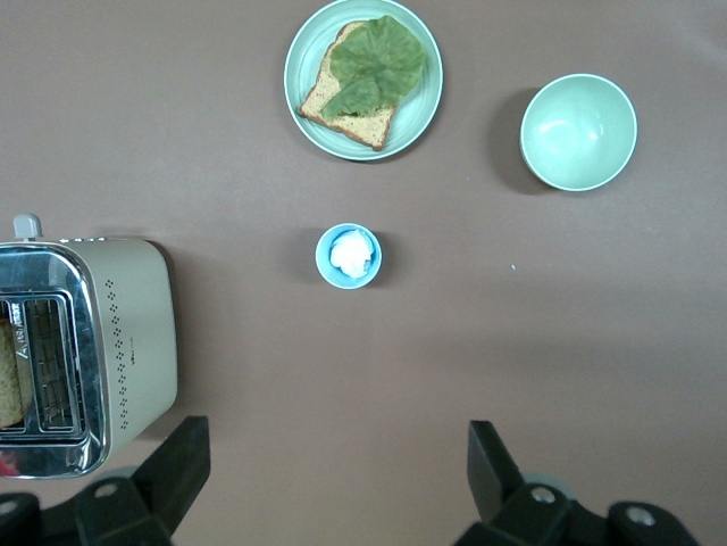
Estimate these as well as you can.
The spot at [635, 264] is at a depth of 0.581 m.
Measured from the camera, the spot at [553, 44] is 0.559 m away.
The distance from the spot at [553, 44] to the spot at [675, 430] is 0.542 m.
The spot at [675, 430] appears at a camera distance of 0.600 m.
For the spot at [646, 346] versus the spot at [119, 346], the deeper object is the spot at [646, 346].
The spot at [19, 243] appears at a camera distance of 0.444 m.
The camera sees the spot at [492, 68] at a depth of 0.565 m.
